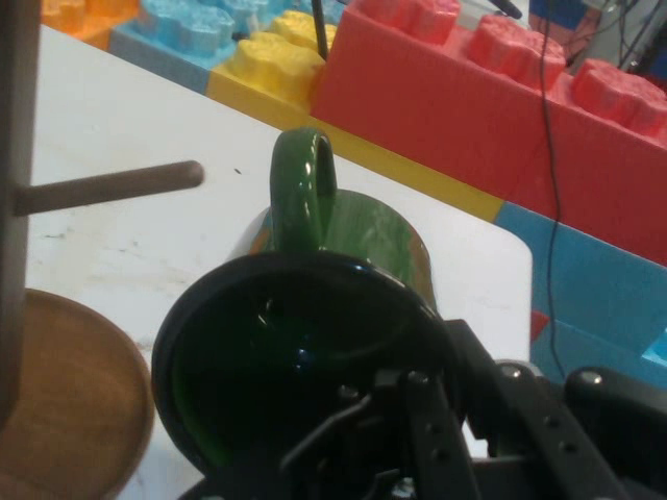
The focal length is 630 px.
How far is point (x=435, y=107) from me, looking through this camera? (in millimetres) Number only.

821

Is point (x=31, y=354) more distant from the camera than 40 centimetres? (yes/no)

no

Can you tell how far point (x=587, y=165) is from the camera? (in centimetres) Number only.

82

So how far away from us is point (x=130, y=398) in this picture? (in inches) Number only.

12

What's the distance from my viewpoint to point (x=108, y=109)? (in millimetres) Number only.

534

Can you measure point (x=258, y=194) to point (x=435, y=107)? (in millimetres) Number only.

389

